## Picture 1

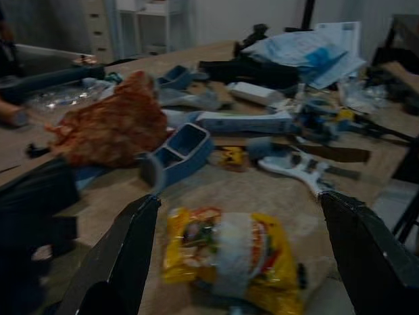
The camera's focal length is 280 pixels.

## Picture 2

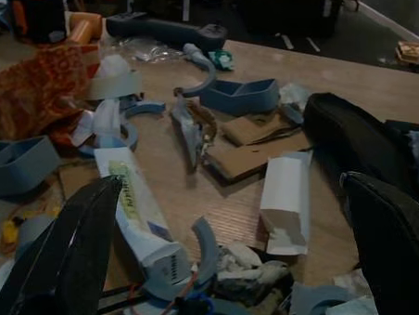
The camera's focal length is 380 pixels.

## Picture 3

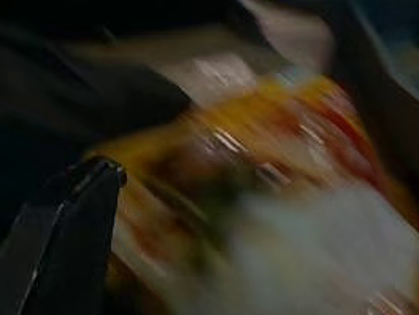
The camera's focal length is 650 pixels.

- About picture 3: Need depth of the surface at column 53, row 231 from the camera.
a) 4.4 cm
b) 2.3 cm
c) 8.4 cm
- c) 8.4 cm
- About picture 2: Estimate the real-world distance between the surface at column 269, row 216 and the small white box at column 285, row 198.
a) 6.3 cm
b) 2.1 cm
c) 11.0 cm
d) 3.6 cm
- b) 2.1 cm
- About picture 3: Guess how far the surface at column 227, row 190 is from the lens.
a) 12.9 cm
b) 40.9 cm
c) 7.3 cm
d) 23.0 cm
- a) 12.9 cm
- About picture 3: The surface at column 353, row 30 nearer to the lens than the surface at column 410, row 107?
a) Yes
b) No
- b) No
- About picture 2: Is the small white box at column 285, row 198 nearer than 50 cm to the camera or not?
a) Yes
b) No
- a) Yes
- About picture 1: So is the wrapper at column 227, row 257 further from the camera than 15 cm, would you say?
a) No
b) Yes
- b) Yes
